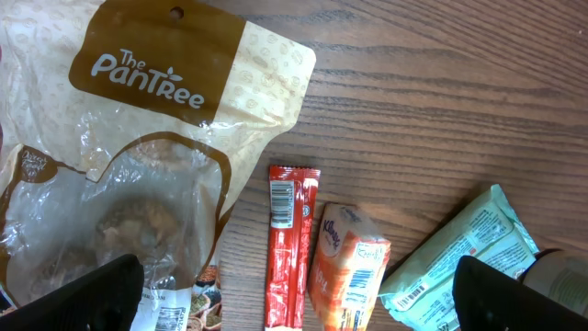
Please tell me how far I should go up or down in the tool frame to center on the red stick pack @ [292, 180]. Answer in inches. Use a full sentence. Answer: The up/down move of the end effector in its own frame that lines it up with the red stick pack @ [292, 180] is 0.9 inches down.
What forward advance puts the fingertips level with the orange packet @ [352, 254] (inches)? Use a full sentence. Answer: The remaining forward travel before the fingers are even with the orange packet @ [352, 254] is 2.4 inches.
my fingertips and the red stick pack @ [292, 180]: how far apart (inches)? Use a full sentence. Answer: Distance from the claw tips to the red stick pack @ [292, 180] is estimated at 4.1 inches.
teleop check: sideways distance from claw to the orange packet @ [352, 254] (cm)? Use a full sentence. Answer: With respect to the gripper tips, the lateral displacement of the orange packet @ [352, 254] is 3.4 centimetres to the right.
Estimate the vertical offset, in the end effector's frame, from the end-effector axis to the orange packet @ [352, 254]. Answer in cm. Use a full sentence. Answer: The gripper's vertical error to the orange packet @ [352, 254], expressed in its own frame, is 4.8 centimetres down.
